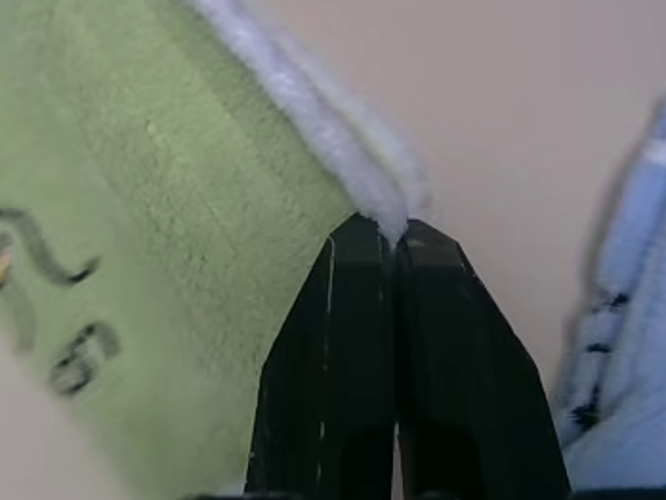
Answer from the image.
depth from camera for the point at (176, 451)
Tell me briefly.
Looks like 171 millimetres.
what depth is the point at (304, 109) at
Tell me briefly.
Depth: 167 millimetres.
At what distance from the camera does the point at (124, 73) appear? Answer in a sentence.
The depth is 168 millimetres.
